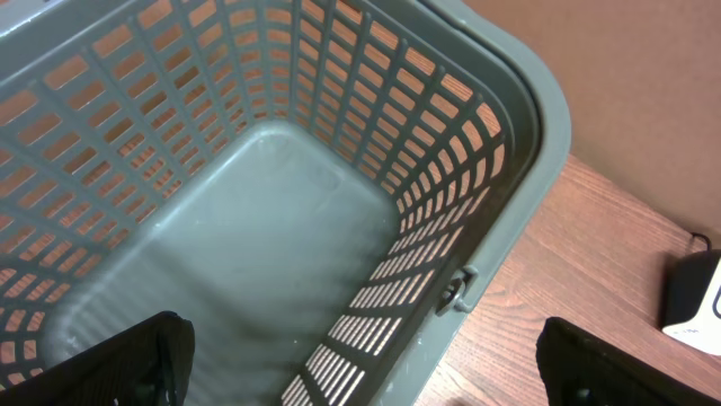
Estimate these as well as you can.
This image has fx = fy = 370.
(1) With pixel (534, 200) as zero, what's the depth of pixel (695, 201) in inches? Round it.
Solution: 13 inches
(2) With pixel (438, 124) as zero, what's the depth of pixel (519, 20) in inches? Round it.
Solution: 6 inches
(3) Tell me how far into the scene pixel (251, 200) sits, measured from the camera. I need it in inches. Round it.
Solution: 18 inches
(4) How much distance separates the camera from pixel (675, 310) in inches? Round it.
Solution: 19 inches
